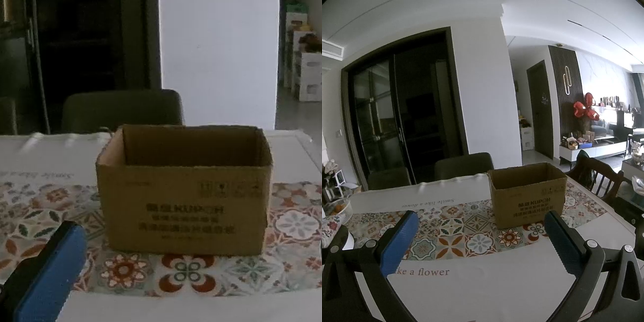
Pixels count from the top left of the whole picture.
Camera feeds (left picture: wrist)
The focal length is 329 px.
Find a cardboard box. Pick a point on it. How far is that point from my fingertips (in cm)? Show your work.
Where the fingertips would meet: at (207, 220), depth ≈ 12.9 cm
Cardboard box: at (183, 190), depth ≈ 41.3 cm
Forward = object depth − fingertip depth = 41.3 − 12.9 = 28.4 cm
Right of the fingertips ≈ -2.7 cm
Down from the fingertips ≈ 4.0 cm
Straight-line distance = √(forward² + right² + down²) = √(28.4² + (-2.7)² + 4.0²) = 28.8 cm
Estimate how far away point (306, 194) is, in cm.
61.1
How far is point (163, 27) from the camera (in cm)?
154.7
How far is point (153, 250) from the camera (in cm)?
45.7
